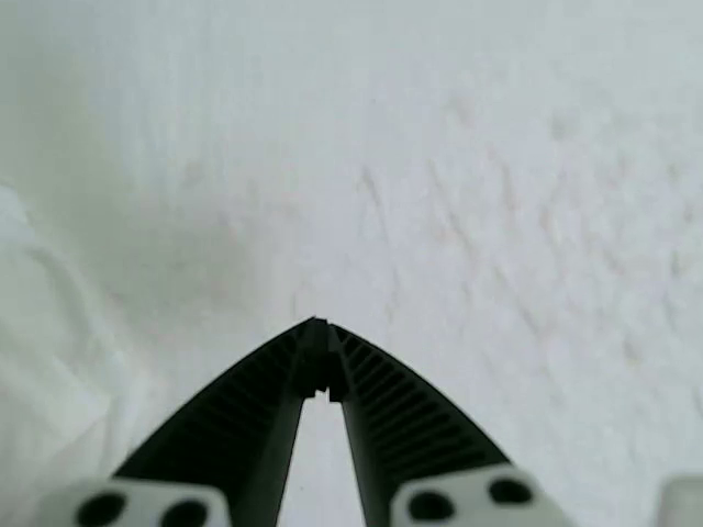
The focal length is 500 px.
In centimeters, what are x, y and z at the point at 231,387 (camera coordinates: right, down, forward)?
(-2.2, 2.7, 10.2)

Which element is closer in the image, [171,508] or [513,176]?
[171,508]

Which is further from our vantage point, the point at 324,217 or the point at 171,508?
the point at 324,217

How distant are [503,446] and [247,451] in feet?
0.420

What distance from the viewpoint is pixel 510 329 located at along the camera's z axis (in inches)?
7.11

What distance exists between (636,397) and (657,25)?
5.16 inches

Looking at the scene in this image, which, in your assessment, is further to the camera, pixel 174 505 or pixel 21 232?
pixel 21 232

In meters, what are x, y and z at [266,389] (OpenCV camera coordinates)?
(-0.015, 0.027, 0.103)

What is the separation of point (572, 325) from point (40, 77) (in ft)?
0.698

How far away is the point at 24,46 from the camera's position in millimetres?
182

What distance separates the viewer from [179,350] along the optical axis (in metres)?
0.184

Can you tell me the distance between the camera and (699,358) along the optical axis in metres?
0.178

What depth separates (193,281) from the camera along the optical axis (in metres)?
0.183

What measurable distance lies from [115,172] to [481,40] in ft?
0.457

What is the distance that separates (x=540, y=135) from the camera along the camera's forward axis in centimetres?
17.7

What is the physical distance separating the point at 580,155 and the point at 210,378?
15.5 cm

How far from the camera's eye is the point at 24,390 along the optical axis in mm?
185

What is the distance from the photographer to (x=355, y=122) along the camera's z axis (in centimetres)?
18.0

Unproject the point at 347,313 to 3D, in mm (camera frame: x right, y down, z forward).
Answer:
(3, 21, 182)

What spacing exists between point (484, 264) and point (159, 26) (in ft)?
0.475

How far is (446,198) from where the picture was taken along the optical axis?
0.180m
